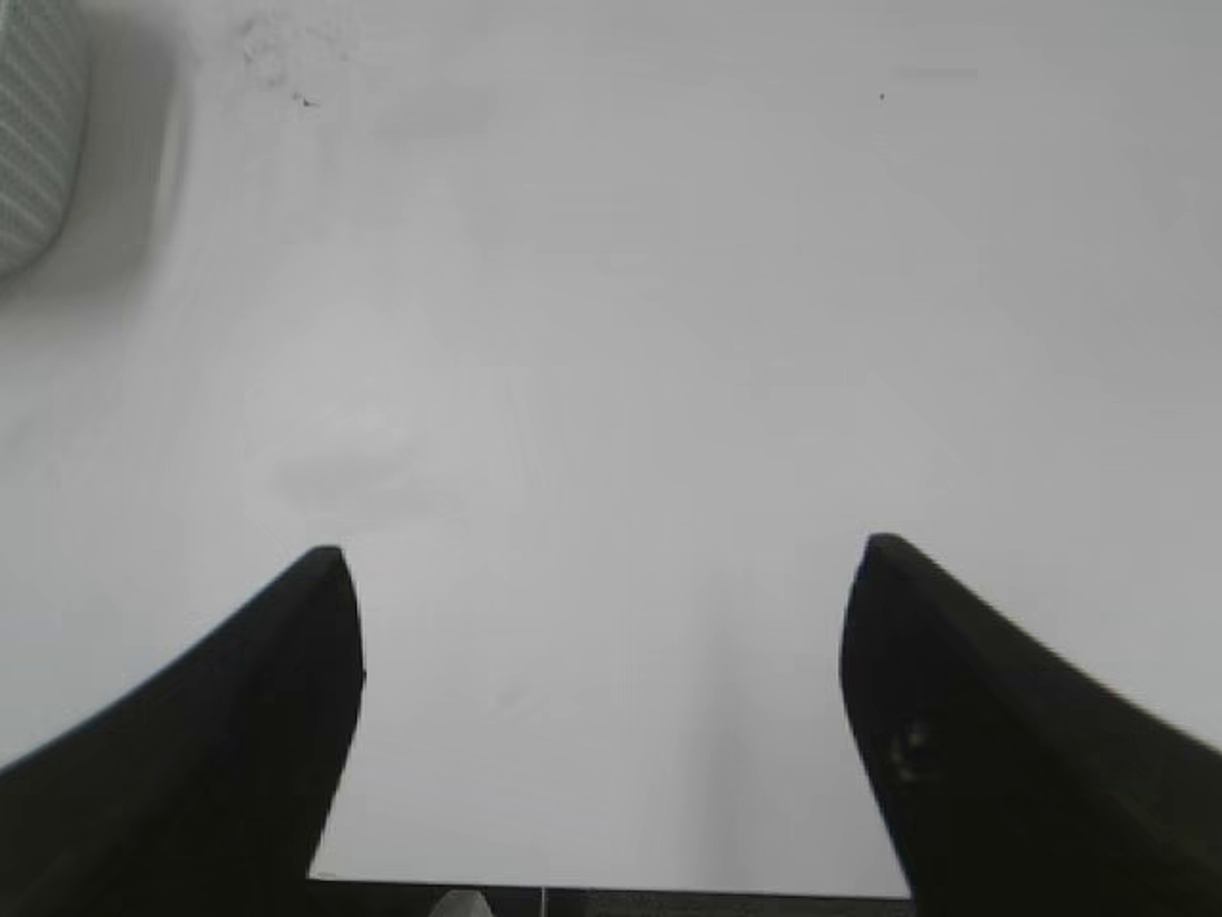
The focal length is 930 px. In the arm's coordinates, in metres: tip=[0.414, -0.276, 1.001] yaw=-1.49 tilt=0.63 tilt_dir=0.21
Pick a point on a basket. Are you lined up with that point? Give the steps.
Basket: pixel (29, 134)
Where the gripper would land, going straight down: (650, 612)
Gap right in the picture ≈ -0.219 m
Gap up in the picture ≈ 0.170 m
Picture right, in the arm's axes = (cos(yaw), sin(yaw)) = (cos(-1.49), sin(-1.49)) = (0.081, -0.997)
Picture up, in the arm's axes = (-sin(yaw), cos(yaw)) = (0.997, 0.081)
Move = gap right × picture right + gap up × picture up = -0.219 × (0.081, -0.997) + 0.170 × (0.997, 0.081) = (0.152, 0.232) m
Goal = tip + move = (0.414, -0.276) + (0.152, 0.232) = (0.566, -0.044) m
Distance to move = √(0.152² + 0.232²) = 0.277 m
Lined up (within 0.02 m)? 0.277 ≥ 0.02, so no
